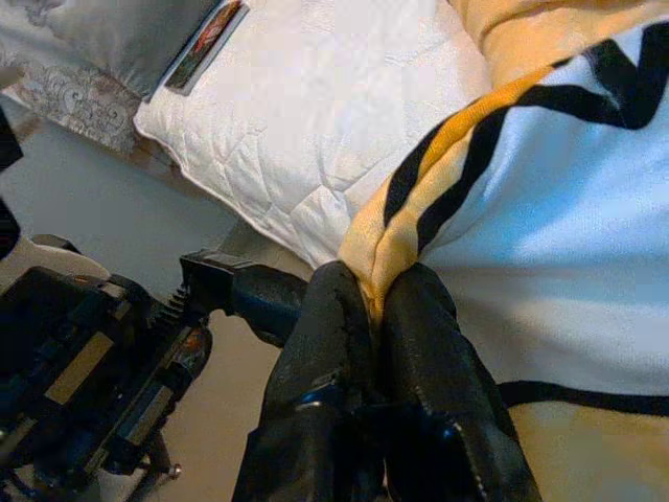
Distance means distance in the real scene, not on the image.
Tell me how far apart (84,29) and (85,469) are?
1060mm

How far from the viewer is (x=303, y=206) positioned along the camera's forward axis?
46.8 centimetres

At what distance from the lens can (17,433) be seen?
0.124 meters

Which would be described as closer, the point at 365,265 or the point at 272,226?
the point at 365,265

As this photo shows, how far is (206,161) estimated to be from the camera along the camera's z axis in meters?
0.722

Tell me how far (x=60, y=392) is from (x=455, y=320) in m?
0.126

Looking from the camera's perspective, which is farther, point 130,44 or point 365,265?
point 130,44

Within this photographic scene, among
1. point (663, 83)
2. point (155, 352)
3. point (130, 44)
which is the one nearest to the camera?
point (663, 83)

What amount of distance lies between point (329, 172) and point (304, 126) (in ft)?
0.273

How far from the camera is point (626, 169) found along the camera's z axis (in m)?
0.084

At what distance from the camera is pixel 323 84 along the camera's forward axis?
0.469 m

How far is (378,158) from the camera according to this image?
36.1 cm

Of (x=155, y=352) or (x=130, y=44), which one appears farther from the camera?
(x=130, y=44)

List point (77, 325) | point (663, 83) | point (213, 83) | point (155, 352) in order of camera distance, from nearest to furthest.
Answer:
point (663, 83)
point (77, 325)
point (155, 352)
point (213, 83)

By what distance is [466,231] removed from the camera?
0.092m

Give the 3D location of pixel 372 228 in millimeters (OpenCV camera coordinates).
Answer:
(7, -4, 82)

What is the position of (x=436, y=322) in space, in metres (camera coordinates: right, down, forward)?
(0.017, 0.012, 0.070)

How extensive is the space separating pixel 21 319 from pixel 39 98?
1.112m

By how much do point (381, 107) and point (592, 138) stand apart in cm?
31.3

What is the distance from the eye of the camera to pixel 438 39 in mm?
357

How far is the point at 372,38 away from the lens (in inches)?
17.32

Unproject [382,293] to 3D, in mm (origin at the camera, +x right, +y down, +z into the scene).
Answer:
(9, 9, 80)
